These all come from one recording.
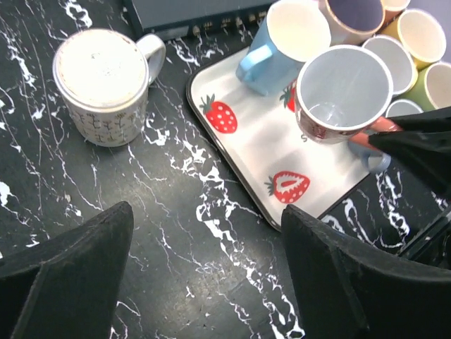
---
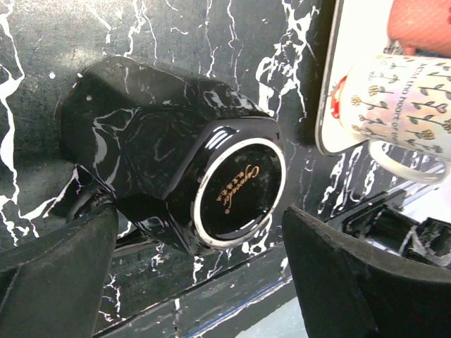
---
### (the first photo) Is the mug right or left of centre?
Left

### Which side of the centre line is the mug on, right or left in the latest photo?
Right

